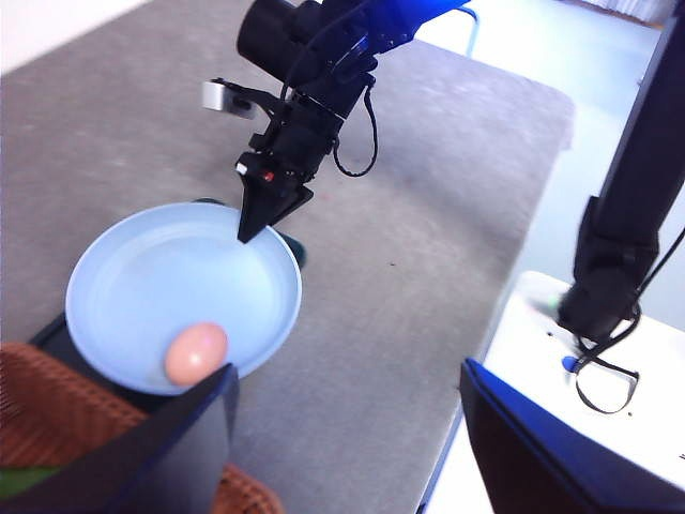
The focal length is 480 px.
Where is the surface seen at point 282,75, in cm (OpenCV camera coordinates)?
(-6.4, -15.6, 42.0)

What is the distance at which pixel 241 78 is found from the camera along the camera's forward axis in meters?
0.81

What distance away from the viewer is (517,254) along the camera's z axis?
0.62m

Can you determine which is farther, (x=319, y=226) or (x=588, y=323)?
(x=319, y=226)

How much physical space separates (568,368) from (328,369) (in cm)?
25.3

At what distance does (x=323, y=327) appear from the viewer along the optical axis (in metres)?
0.52

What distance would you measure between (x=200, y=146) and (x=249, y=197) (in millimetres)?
273

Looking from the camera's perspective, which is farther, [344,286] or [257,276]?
[344,286]

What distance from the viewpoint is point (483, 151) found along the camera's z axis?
0.75 meters

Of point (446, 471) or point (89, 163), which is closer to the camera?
point (446, 471)

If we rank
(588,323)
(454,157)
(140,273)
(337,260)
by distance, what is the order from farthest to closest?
(454,157) → (337,260) → (588,323) → (140,273)

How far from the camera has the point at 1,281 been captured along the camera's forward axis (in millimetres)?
513

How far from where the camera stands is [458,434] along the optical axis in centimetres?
46.6

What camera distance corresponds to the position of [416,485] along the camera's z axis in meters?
0.43

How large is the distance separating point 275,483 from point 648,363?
407 mm

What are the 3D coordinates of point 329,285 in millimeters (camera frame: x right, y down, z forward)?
(-31, 33, 557)

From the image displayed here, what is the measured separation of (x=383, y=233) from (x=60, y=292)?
1.202 ft

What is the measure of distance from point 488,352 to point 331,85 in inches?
12.45

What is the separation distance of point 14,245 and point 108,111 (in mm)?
261

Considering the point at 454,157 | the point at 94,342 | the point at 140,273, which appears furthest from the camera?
the point at 454,157

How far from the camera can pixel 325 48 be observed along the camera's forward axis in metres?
0.40

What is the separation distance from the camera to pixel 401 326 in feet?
1.75

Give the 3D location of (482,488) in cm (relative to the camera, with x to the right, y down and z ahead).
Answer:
(11.2, 20.6, 43.4)
